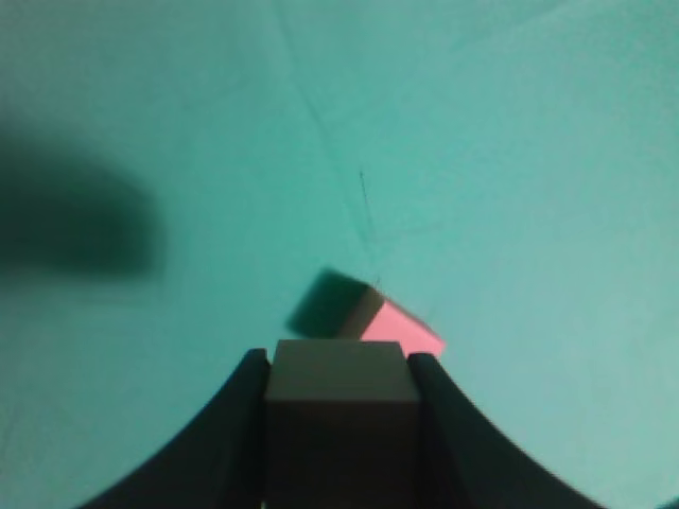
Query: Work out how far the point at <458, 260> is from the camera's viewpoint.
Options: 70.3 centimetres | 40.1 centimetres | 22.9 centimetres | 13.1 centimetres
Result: 22.9 centimetres
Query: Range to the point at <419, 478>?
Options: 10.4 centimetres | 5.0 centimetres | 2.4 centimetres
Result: 10.4 centimetres
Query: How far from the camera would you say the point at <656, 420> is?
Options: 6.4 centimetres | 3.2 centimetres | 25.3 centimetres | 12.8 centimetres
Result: 25.3 centimetres
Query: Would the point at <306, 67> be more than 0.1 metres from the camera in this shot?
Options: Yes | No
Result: Yes
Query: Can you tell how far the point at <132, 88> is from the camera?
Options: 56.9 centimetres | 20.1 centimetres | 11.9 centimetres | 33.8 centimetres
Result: 20.1 centimetres
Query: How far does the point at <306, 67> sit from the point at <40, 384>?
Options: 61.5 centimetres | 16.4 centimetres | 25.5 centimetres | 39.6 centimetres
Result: 16.4 centimetres
